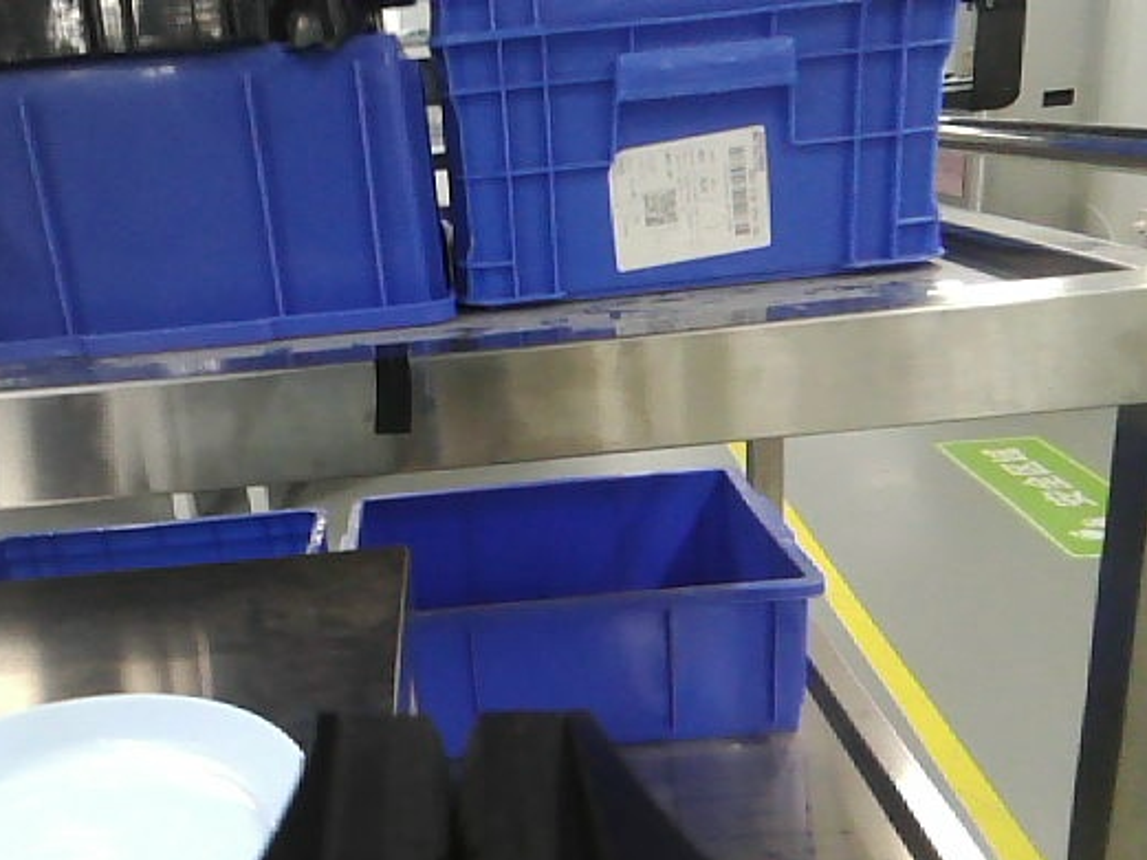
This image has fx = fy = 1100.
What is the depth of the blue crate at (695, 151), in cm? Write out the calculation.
Physical size ≈ 29.0 cm
Edge pixels: (448, 151), (936, 151)
Size in the image = 936 - 448 = 488 px
Depth = focal length × physical size / size in the image = 1100 × 29.0 / 488 = 65.4 cm
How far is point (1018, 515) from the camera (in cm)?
263.6
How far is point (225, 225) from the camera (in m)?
0.684
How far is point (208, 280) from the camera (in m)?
0.692
